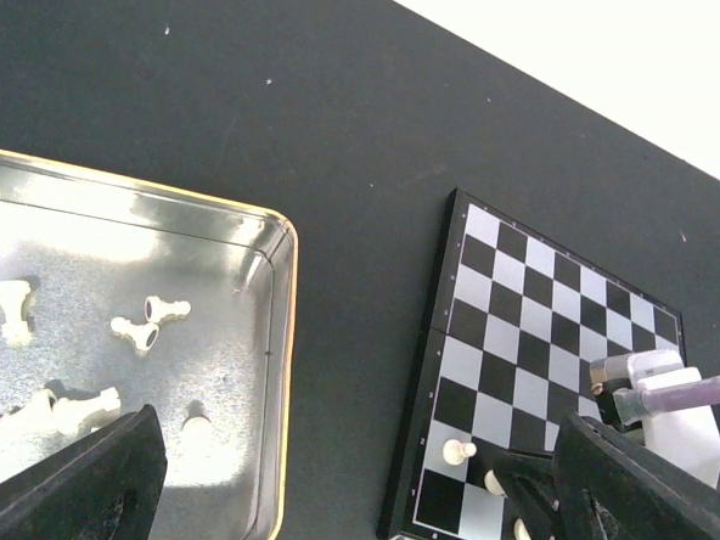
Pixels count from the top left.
Along the camera's viewing axis, the spot at pixel (x=311, y=74) is 0.421 m out.
The estimated distance from the gold-sided tin seen at (x=286, y=346) to the spot at pixel (x=546, y=462) is 0.154 m.
When the board seen at (x=539, y=321) and the gold-sided tin seen at (x=286, y=346) are compared by distance to the camera, the closer is the gold-sided tin.
In this photo, of the spot at pixel (x=34, y=163) and the spot at pixel (x=663, y=18), the more distant one is the spot at pixel (x=663, y=18).
In the real scene, the spot at pixel (x=429, y=391) and the board seen at (x=539, y=321) are separated by 0.128 m, point to point.
The spot at pixel (x=429, y=391) is more remote from the camera than the spot at pixel (x=546, y=462) by 0.068 m.
